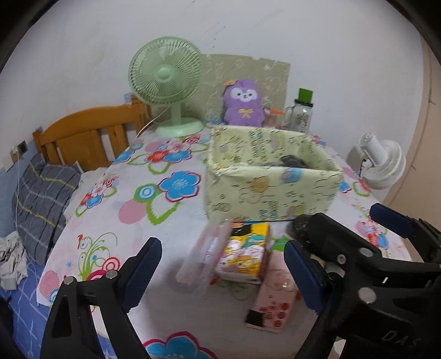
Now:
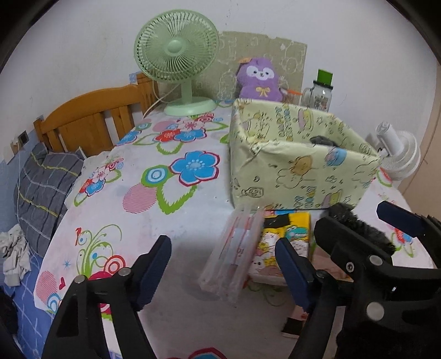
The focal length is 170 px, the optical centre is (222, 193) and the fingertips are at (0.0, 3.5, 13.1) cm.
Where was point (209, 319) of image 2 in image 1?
[184, 308]
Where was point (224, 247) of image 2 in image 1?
[196, 250]
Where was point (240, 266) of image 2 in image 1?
[208, 265]
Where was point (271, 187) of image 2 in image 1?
[236, 202]
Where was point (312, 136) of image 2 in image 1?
[283, 155]
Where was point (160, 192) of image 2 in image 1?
[149, 207]
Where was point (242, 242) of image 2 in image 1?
[210, 247]
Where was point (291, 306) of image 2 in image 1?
[253, 300]
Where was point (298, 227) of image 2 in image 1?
[257, 235]
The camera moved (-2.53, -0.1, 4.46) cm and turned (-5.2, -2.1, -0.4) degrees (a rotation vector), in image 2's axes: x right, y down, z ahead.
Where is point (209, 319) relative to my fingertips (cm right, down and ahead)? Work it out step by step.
In image 1: (184, 308)
Lens distortion: noticeable, but triangulation still works here
With the camera's turn undone = (184, 308) rotated by (5.2, 2.1, 0.4) degrees = (192, 286)
Disparity in y = 286 - 319 = -33 px
Pixels from centre = 286 - 193 = 93 px
Depth = (focal length * move down - pixels from centre * move ahead) / disparity = (170 * (-0.1) - 93 * 4.46) / (-33) = (-17 - 414.78) / (-33) = -431.78 / (-33) = 13.1 cm
Right of the camera ~ -1.3 cm
Down from the camera ~ 12.2 cm
From the fingertips = (right, down, depth) - fingertips = (-1.3, 12.2, 13.1) - (0.0, 3.5, 13.1) = (-1.3, 8.7, 0.0) cm
Is that point where the fingertips would close? no
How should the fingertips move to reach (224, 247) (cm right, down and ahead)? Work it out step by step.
In image 1: (196, 250)
Lens distortion: too large to triangulate
Estimated depth ~ 15.8 cm
Right of the camera ~ 0.2 cm
Down from the camera ~ 5.3 cm
From the fingertips = (right, down, depth) - fingertips = (0.2, 5.3, 15.8) - (0.0, 3.5, 13.1) = (0.2, 1.8, 2.7) cm
Is that point where the fingertips would close? no
